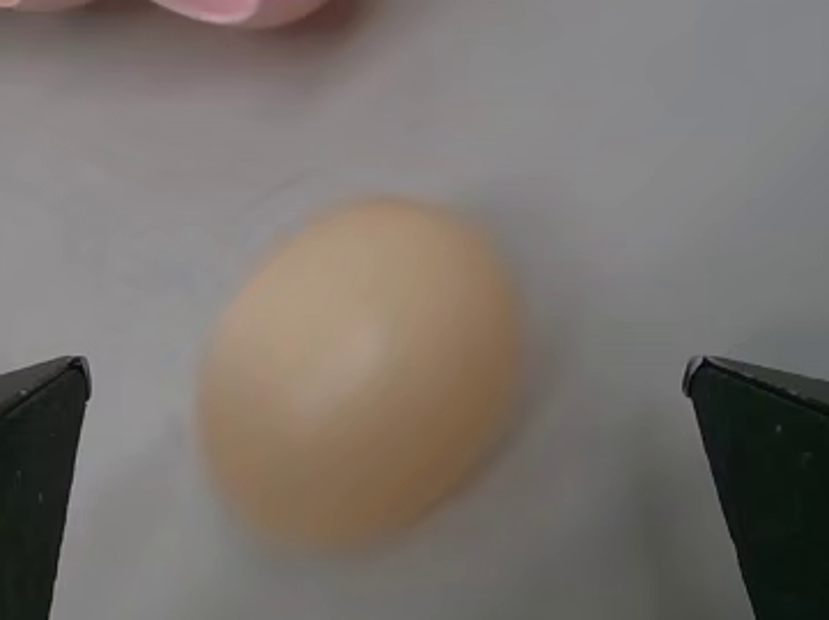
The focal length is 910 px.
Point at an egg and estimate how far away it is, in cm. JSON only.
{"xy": [359, 377], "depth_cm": 10.4}
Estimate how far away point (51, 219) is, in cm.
16.4
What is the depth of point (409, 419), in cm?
10.6
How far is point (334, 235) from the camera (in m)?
0.112
